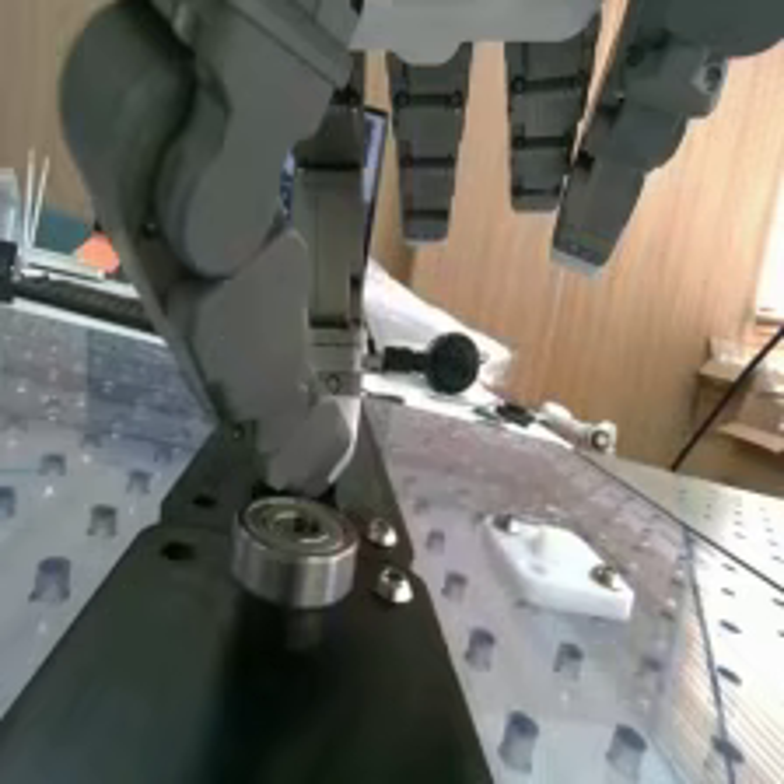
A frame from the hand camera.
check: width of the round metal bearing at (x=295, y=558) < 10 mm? No.
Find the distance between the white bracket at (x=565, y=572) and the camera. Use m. About 0.152 m.
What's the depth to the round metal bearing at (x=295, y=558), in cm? About 8.3 cm.
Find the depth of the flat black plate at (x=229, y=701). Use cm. About 7.3 cm.
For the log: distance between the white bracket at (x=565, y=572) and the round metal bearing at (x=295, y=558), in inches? About 4.0 in.
